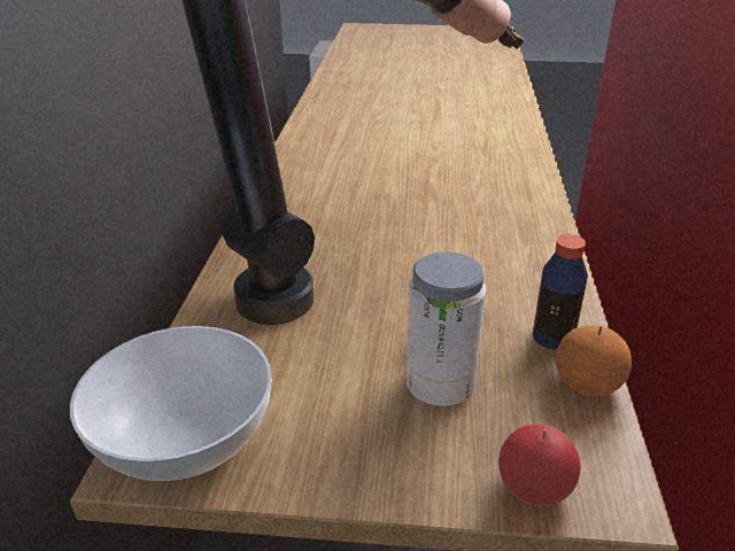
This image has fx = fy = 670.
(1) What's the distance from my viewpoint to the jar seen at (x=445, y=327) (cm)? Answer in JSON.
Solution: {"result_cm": 63.1}
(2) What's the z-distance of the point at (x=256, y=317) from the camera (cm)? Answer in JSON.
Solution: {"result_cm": 80.4}
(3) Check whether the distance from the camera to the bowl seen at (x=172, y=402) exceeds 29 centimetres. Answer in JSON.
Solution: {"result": true}
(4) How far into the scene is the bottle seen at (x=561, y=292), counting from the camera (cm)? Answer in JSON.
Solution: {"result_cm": 72.6}
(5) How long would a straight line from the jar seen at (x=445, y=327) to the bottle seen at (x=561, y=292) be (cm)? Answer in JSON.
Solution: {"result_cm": 16.9}
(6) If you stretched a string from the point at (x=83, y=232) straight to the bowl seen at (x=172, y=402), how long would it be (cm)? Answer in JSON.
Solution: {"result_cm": 41.8}
